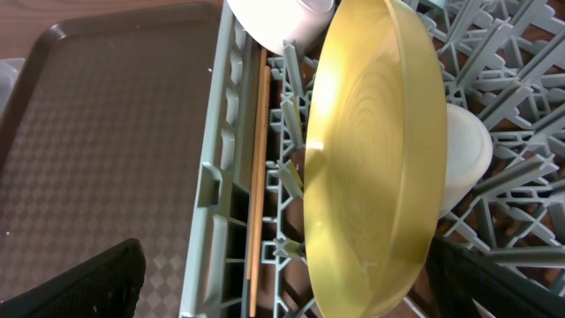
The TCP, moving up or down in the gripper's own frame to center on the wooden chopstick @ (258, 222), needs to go 8.9cm down.
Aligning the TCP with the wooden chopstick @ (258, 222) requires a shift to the left.
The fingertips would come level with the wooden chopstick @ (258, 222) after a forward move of 14.0cm.
